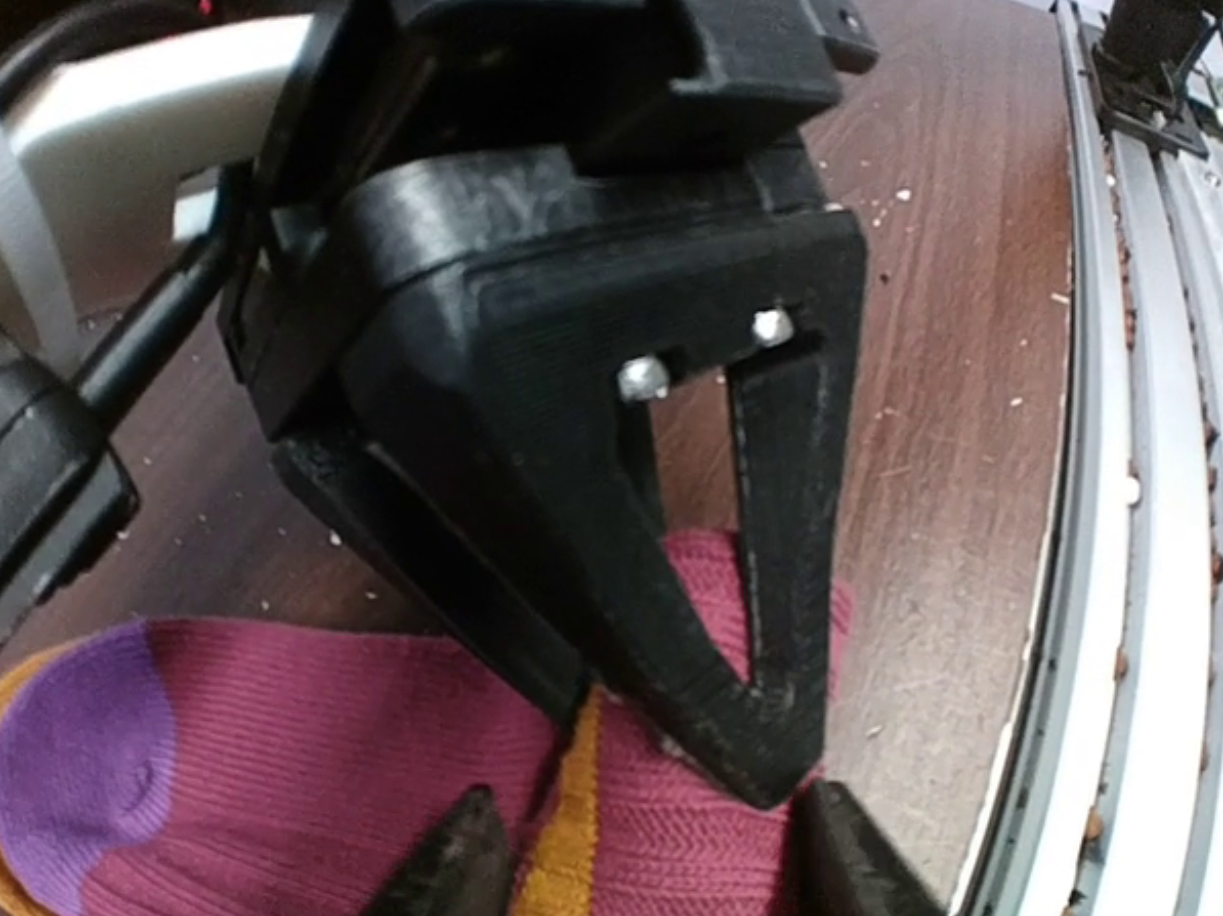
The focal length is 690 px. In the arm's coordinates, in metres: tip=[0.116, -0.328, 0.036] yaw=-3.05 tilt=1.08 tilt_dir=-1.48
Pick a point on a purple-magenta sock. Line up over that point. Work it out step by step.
Purple-magenta sock: pixel (103, 792)
Where the gripper would land: (653, 814)
Gap right in the image ~ -0.114 m
Gap up in the image ~ -0.009 m (as if seen from straight overhead; perspective puts the point's pixel above the landing spot)
Image right, in the arm's axes = (cos(yaw), sin(yaw)) = (cos(-3.05), sin(-3.05)) = (-0.996, -0.091)
Image up, in the arm's axes = (-sin(yaw), cos(yaw)) = (0.091, -0.996)
Move = gap right * image right + gap up * image up = -0.114 * (-0.996, -0.091) + (-0.009) * (0.091, -0.996) = (0.113, 0.019) m
New position = tip + move = (0.116, -0.328) + (0.113, 0.019) = (0.229, -0.309) m
Distance to move = sqrt(0.113**2 + 0.019**2) = 0.115 m
Already lined up (within 0.02 m)? 0.115 >= 0.02, so no
